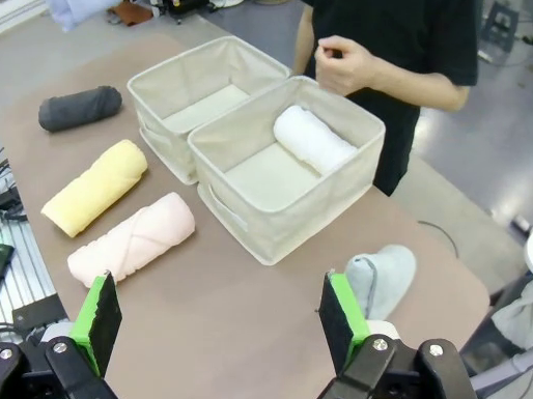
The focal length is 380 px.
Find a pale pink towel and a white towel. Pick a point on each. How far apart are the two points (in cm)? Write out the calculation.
Pale pink towel: pixel (160, 226), depth ≈ 60.2 cm
White towel: pixel (300, 131), depth ≈ 69.7 cm
Gap in the image plane ≈ 30.1 cm
Depth gap = 69.7 - 60.2 = 9.5 cm
Total distance = √(gap in the image plane² + depth gap²) = √(30.1² + 9.5²) = 31.6 cm
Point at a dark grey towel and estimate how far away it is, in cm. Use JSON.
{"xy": [64, 112], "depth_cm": 84.9}
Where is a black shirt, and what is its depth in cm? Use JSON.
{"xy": [405, 1], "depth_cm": 54.0}
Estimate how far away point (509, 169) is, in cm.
172.2
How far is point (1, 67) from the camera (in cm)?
298.7
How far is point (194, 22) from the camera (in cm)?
298.4
